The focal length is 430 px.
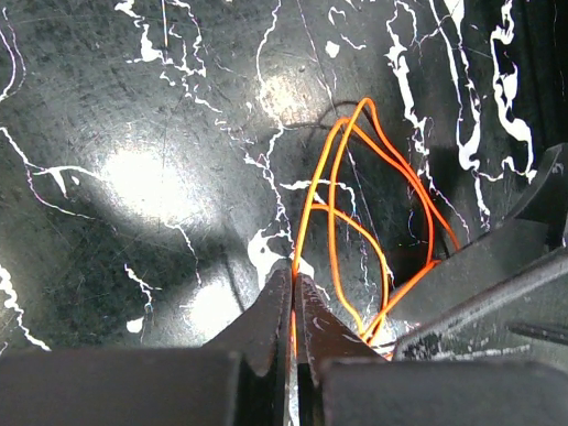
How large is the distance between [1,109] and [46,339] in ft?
0.245

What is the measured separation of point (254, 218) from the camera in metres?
0.176

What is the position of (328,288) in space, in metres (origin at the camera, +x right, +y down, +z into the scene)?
(0.021, 0.035, 0.198)

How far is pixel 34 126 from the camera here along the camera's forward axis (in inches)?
5.36

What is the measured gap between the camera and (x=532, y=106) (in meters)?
0.255

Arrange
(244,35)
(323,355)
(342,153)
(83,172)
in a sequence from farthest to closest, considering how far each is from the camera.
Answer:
(342,153)
(244,35)
(83,172)
(323,355)

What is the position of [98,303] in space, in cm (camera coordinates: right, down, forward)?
(-6.5, 3.2, 15.1)

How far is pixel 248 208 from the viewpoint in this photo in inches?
6.85

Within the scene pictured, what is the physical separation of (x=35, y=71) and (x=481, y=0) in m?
0.211

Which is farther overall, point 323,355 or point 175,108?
point 175,108

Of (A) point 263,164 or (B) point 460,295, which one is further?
(B) point 460,295

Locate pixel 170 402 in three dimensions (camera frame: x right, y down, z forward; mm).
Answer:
(-9, 14, 32)

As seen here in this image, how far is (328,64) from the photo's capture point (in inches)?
7.22

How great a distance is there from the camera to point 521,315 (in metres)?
0.116

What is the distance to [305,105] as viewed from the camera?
0.593 ft

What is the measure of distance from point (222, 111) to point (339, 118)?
0.054 meters

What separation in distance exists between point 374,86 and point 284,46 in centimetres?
4.8

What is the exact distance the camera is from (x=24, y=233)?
138 millimetres

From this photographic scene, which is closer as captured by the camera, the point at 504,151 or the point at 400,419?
the point at 400,419

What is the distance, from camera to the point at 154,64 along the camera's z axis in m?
0.151

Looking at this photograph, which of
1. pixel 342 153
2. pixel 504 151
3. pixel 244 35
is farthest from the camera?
pixel 504 151

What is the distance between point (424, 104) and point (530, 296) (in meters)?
0.124

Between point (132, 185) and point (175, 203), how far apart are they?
0.016 meters
